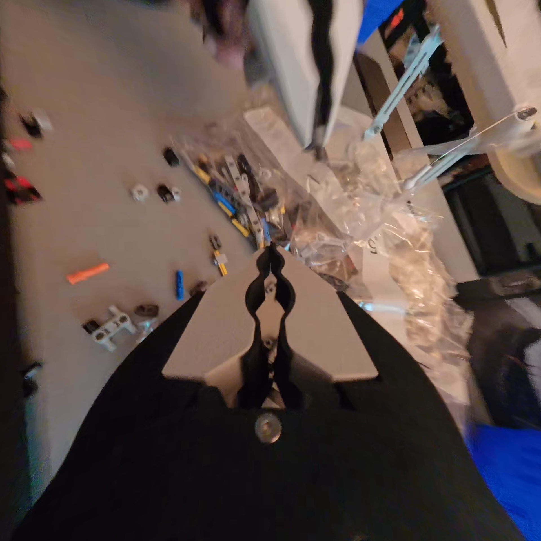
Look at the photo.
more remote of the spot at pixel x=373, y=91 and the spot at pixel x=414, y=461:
the spot at pixel x=373, y=91
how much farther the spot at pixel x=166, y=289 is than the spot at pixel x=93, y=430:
13 cm
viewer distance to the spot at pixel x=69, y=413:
14 cm
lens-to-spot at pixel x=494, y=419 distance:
35 cm
